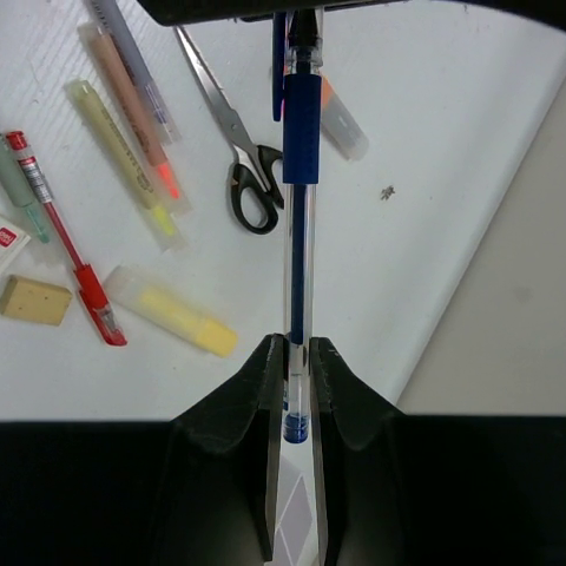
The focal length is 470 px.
1. Camera-wise, the thin red pen or the capped yellow marker, which is closer?
The thin red pen is the nearer one.
2. Camera-wise, the dark-blue rubber sleeve or the small beige eraser, which is closer?
The dark-blue rubber sleeve is the nearer one.
3. What's the minimum gripper opening that fits around the capped yellow marker, in millimetres? Roughly is fine.
About 26 millimeters, judging by the image.
4. distance from the thin red pen at (61, 235) to the small beige eraser at (34, 298), in millimetres? Roughly is fine.
roughly 39 millimeters
5. How far are the capped yellow marker at (169, 309) and the dark-blue rubber sleeve at (300, 130) from each other, in millimetres? Roughly is fine.
approx 235 millimeters
